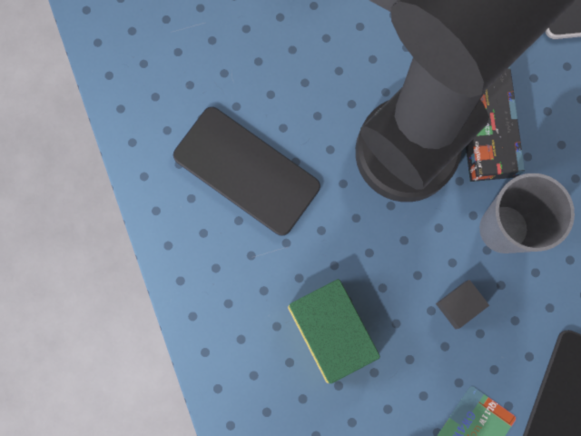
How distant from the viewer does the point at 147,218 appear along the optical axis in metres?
0.947

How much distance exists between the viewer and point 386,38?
985 mm

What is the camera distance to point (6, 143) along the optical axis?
5.379ft

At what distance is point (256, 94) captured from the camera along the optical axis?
0.971 m

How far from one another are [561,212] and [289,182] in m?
0.263

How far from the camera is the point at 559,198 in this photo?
87.0cm

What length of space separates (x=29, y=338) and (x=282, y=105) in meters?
0.822

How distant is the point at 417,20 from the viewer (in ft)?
1.896

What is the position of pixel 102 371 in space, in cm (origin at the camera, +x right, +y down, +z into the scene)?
(-31.8, 26.0, 158.6)

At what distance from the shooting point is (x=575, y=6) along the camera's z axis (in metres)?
0.989

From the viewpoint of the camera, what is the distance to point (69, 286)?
1.606 meters

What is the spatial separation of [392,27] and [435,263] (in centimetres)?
25.0

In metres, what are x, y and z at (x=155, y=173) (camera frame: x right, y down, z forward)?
(-0.137, -0.045, 0.954)

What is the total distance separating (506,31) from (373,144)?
310 millimetres

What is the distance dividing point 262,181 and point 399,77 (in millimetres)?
180

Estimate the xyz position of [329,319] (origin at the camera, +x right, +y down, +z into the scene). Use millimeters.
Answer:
(38, 97, 907)

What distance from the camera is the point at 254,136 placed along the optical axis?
956 mm

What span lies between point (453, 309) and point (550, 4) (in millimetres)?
410
